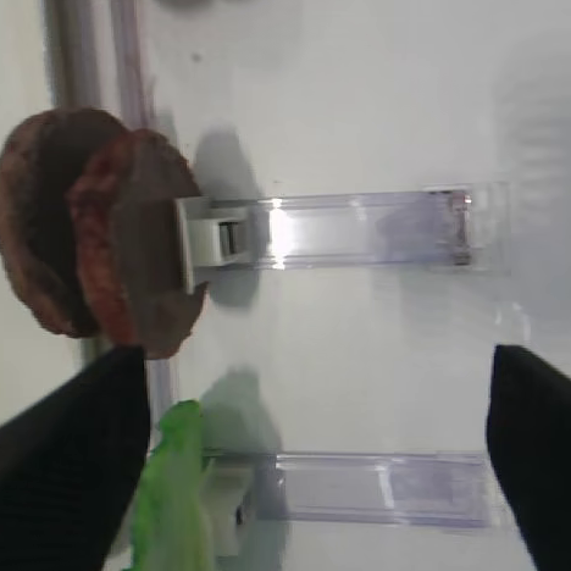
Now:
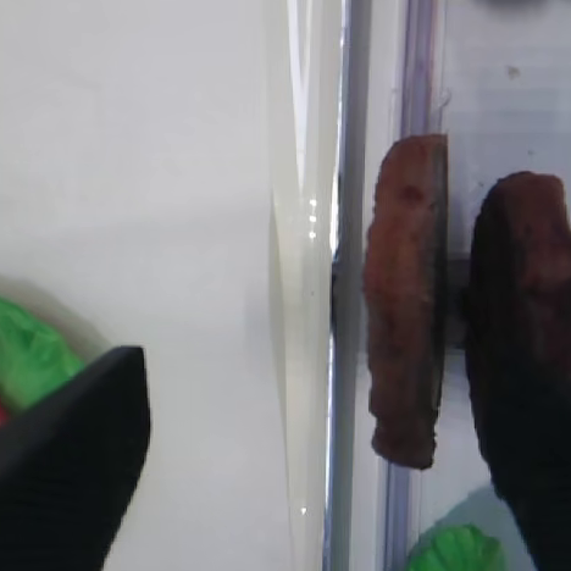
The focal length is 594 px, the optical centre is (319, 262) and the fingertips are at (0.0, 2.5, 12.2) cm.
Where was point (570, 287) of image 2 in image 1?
[87, 195]
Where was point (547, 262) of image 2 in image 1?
[86, 181]
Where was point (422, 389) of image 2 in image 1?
[26, 272]
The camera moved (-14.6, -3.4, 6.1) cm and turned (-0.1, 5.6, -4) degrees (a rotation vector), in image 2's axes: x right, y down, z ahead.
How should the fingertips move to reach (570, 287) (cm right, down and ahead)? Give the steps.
In image 1: (87, 195)
Lens distortion: small
Without the rotation = (87, 195) rotated by (0.1, -5.6, 4) degrees = (23, 172)
Disparity in x = 23 - 570 = -547 px
Pixels from centre = 23 - 319 = -296 px
Depth = (focal length × move right - pixels from centre × move ahead) / disparity = (594 × (-14.6) - (-296) × 6.1) / (-547) = (-8672.4 - (-1805.6)) / (-547) = -6866.8 / (-547) = 12.6 cm
Right of the camera = (x - centre x) × depth / focal length = (570 - 319) × 12.6 / 594 = 5.3 cm
Down from the camera = (y - centre y) × depth / focal length = (287 - 262) × 12.6 / 594 = 0.5 cm
From the fingertips = (right, down, depth) - fingertips = (5.3, 0.5, 12.6) - (0.0, 2.5, 12.2) = (5.3, -2.0, 0.4) cm
Is that point where the fingertips would close? no
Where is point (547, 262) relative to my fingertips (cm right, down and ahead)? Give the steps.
In image 1: (86, 181)
Lens distortion: small
Without the rotation = (86, 181) rotated by (0.1, -5.6, 4) degrees = (23, 157)
Disparity in x = 23 - 547 = -524 px
Pixels from centre = 23 - 319 = -296 px
Depth = (focal length × move right - pixels from centre × move ahead) / disparity = (594 × (-14.6) - (-296) × 6.1) / (-524) = (-8672.4 - (-1805.6)) / (-524) = -6866.8 / (-524) = 13.1 cm
Right of the camera = (x - centre x) × depth / focal length = (547 - 319) × 13.1 / 594 = 5.0 cm
Down from the camera = (y - centre y) × depth / focal length = (262 - 262) × 13.1 / 594 = 0.0 cm
From the fingertips = (right, down, depth) - fingertips = (5.0, 0.0, 13.1) - (0.0, 2.5, 12.2) = (5.0, -2.5, 0.9) cm
Is that point where the fingertips would close? no
